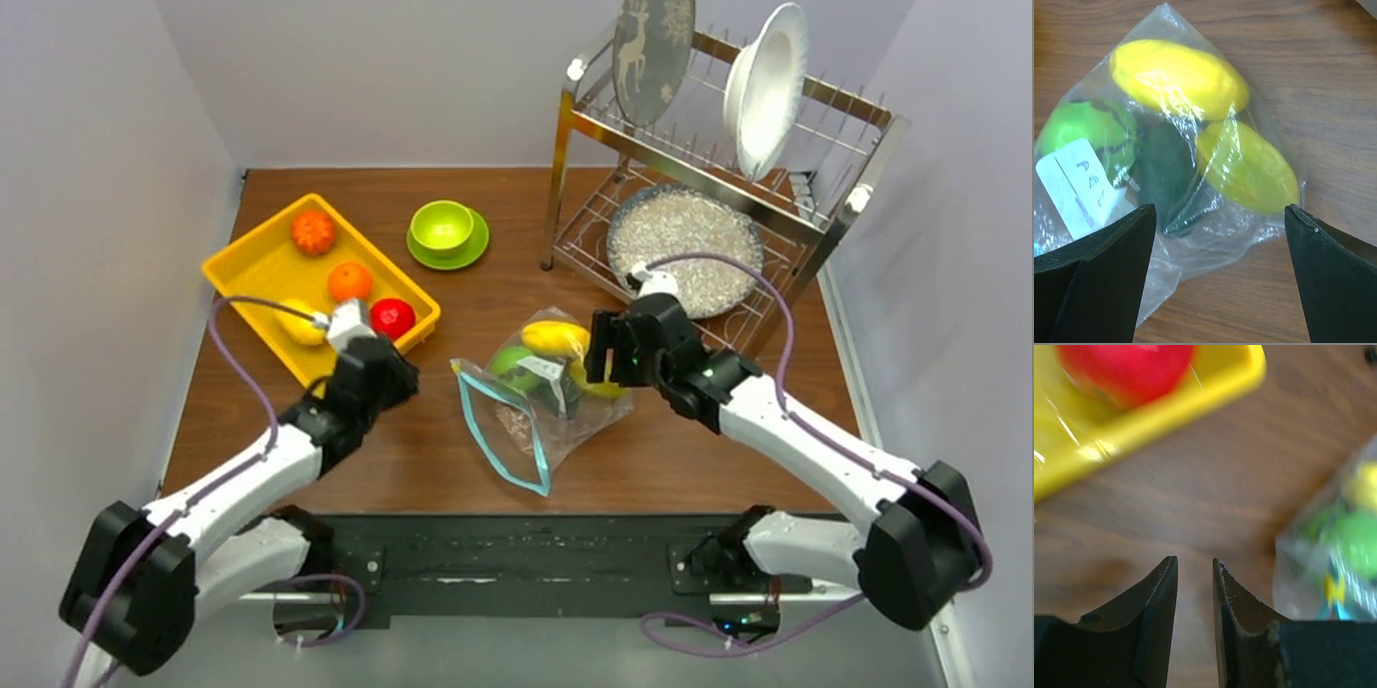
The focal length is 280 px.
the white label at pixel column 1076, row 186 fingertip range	10.3 cm
